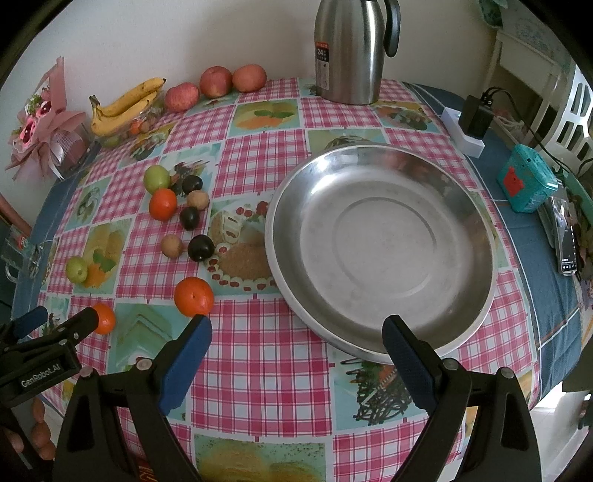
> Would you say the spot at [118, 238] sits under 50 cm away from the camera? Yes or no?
yes
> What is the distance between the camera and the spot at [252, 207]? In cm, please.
The spot at [252, 207] sits about 24.2 cm away.
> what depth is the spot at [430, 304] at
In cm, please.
Looks like 18.0 cm.
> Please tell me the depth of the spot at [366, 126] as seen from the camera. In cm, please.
The spot at [366, 126] sits about 29.5 cm away.
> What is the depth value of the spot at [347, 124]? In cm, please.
Close to 29.9 cm.
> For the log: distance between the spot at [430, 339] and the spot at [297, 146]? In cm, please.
They're about 27.3 cm apart.
